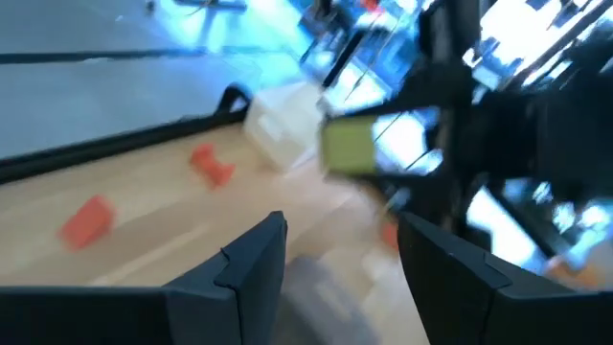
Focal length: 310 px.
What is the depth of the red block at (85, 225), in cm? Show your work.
Actual size ≈ 5.8 cm
Opposite edges: (66, 241), (109, 207)
Size in the image = √((109 - 66)² + (241 - 207)²) = 55 px
Depth = focal length · actual size / size in the image = 310 · 5.8 / 55 = 32.7 cm
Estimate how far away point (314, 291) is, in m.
0.412
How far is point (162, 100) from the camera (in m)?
1.828
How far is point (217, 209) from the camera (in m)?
0.465
